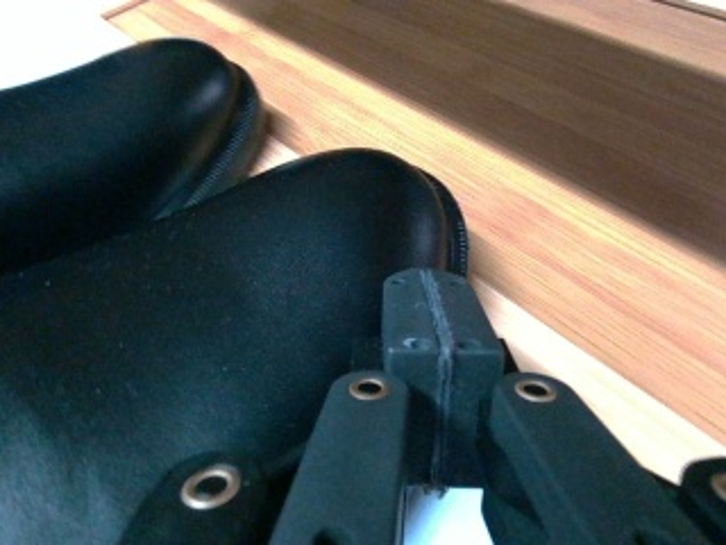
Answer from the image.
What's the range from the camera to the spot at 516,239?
6.5 in
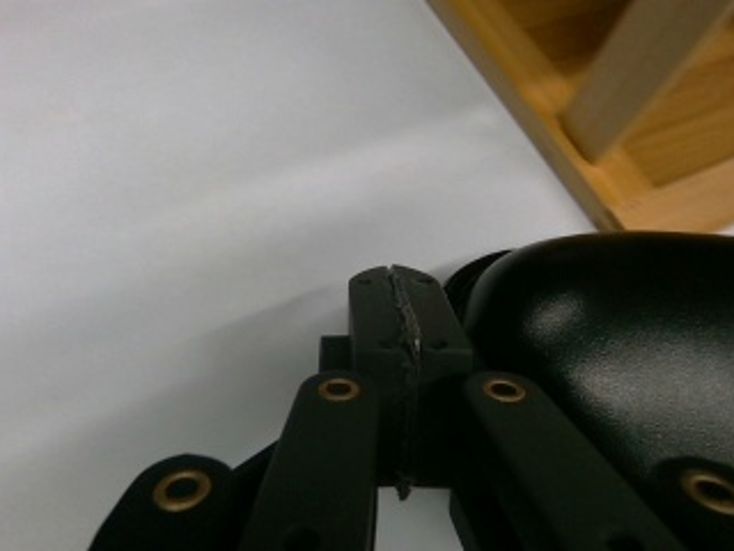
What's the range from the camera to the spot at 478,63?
7.4 in
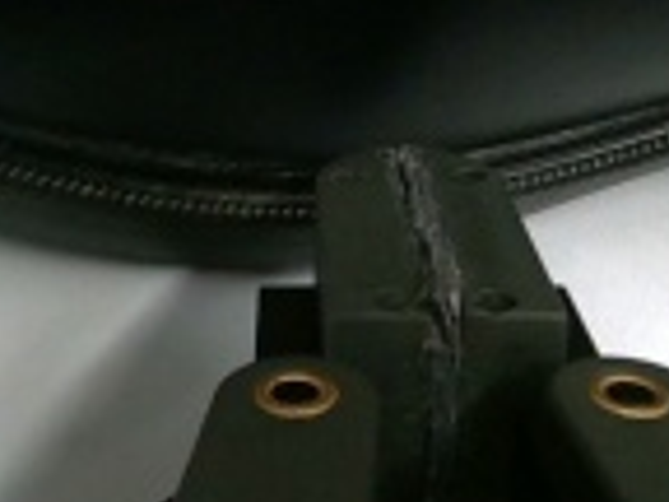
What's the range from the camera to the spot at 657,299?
5.8 in
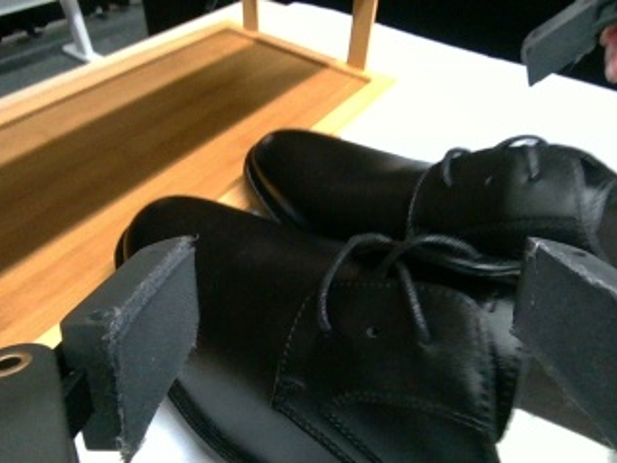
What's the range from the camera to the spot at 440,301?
5.0 in
